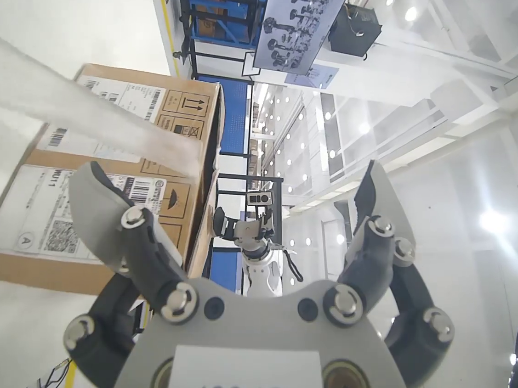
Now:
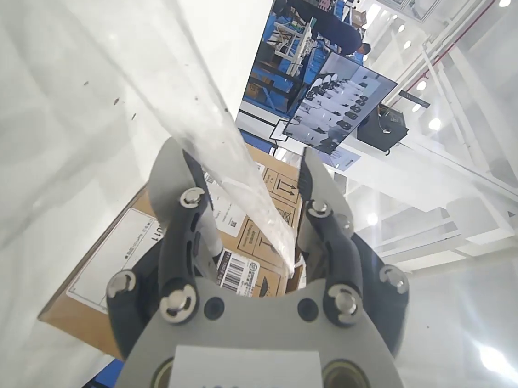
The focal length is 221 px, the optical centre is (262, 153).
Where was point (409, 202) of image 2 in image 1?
[395, 102]
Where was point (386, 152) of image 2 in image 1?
[364, 57]
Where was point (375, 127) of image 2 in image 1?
[347, 33]
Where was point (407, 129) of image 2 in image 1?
[380, 26]
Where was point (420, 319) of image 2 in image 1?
[421, 203]
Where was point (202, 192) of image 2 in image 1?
moved
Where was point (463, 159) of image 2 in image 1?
[442, 43]
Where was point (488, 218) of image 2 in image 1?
[472, 97]
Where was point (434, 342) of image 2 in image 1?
[436, 219]
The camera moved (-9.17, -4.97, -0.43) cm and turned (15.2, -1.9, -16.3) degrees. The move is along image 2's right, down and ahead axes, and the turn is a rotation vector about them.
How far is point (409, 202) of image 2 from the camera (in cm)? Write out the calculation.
Same point in image 1: (395, 102)
Lens distortion: small
Without the rotation = (395, 102) rotated by (-15.2, 1.9, 16.3) degrees = (406, 201)
Parallax in x = 406 − 409 = -3 px, too small to triangulate
Depth ≈ 443.9 cm
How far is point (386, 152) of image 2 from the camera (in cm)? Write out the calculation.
Same point in image 1: (364, 57)
Lens distortion: small
Without the rotation = (364, 57) rotated by (-15.2, 1.9, 16.3) degrees = (381, 150)
Parallax in x = 381 − 386 = -5 px, too small to triangulate
Depth ≈ 406.0 cm
